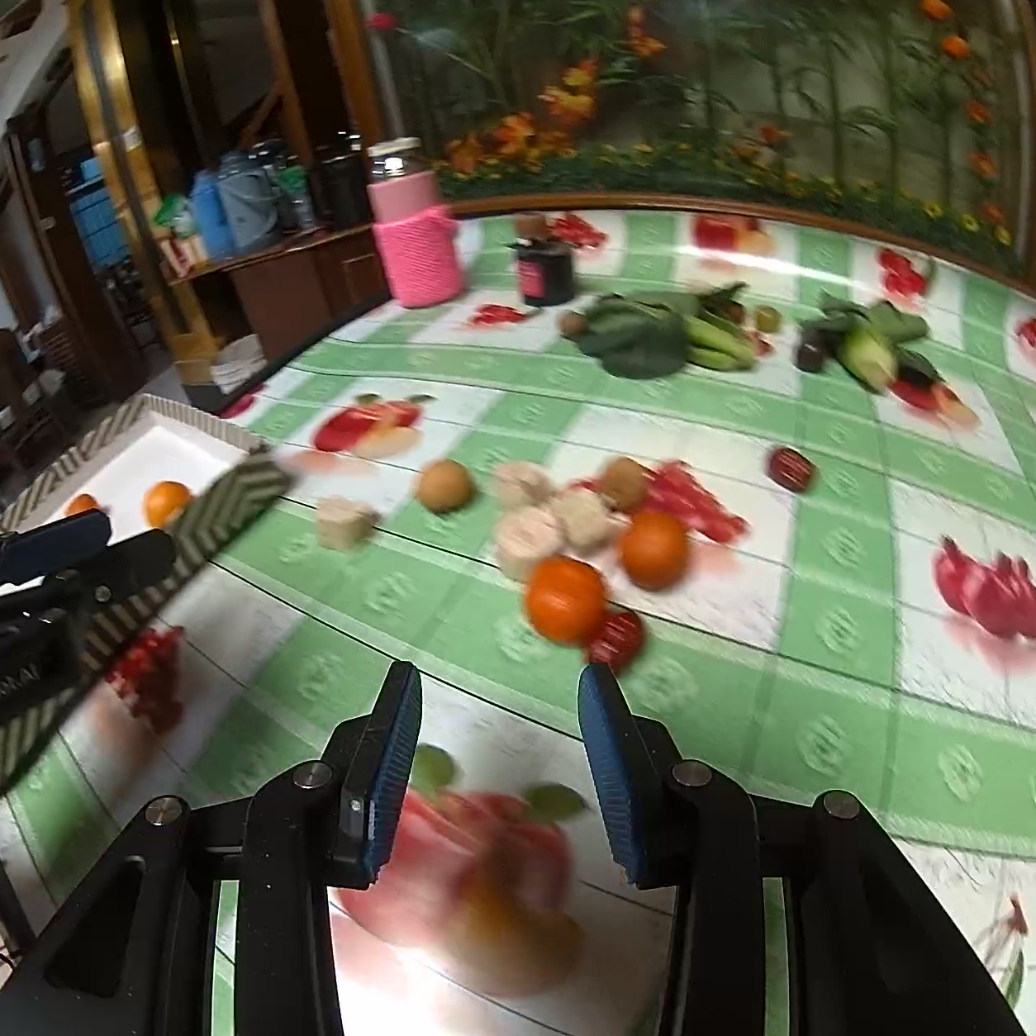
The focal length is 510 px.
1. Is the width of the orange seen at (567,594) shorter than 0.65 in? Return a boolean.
False
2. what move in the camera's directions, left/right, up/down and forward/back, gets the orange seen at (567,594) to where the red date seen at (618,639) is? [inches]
0.7 right; 0.6 down; 0.3 back
